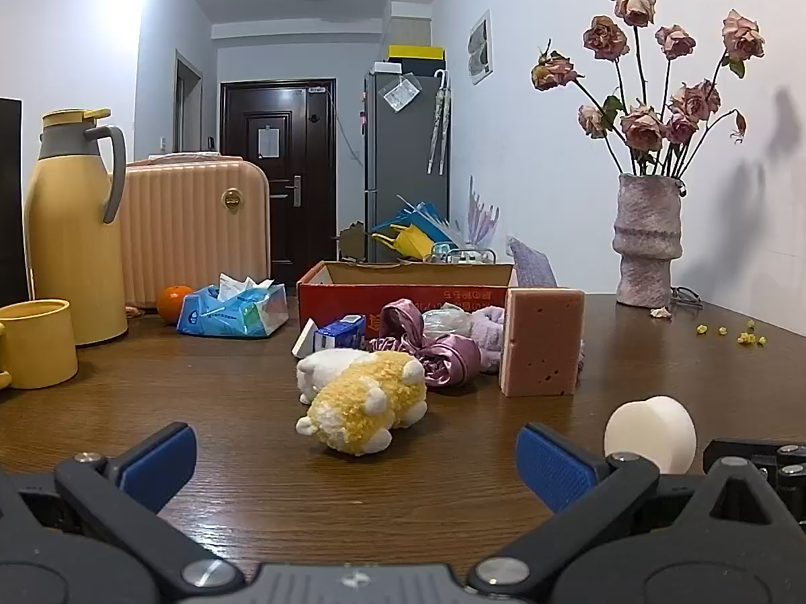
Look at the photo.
With respect to the yellow cup, the pink satin scrunchie is positioned to the right in the frame.
In the photo, the pink ribbed case seen at (186, 229) appears, relative to the yellow plush toy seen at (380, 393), more to the left.
Pushing the yellow cup to the pink ribbed case seen at (186, 229) moves it, in depth from the camera, farther
the depth move for the pink satin scrunchie to reach the pink ribbed case seen at (186, 229), relative to the camera, is farther
Distance to the camera of the pink ribbed case seen at (186, 229), compared with the yellow plush toy: farther.
